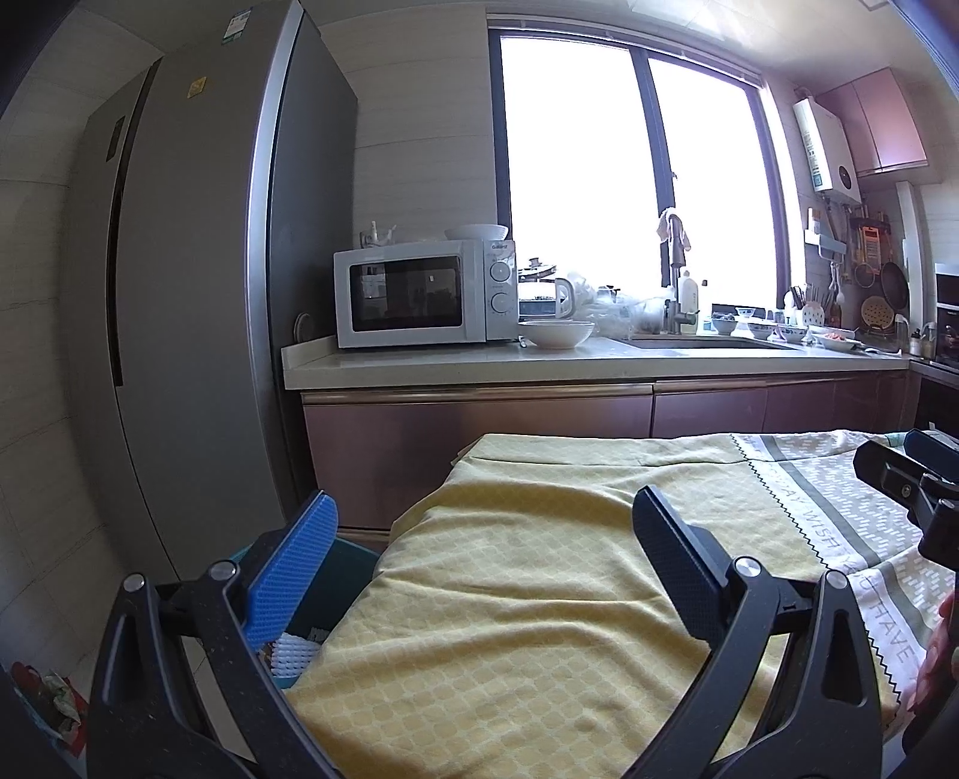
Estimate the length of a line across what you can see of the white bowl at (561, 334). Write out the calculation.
Actual size ≈ 16.4 cm
Edge pixels: (520, 334), (590, 334)
Size in pixels = 590 − 520 = 70 px
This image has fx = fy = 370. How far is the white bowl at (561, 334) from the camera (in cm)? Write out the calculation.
Distance = focal length × actual size ÷ size in pixels = 370 × 16.4 ÷ 70 = 86.7 cm
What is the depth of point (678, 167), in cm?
122.7
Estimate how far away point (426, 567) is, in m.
0.253
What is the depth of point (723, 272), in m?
1.334
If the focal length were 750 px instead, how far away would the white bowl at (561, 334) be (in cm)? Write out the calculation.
Distance = focal length × actual size ÷ size in pixels = 750 × 16.4 ÷ 70 = 175.7 cm
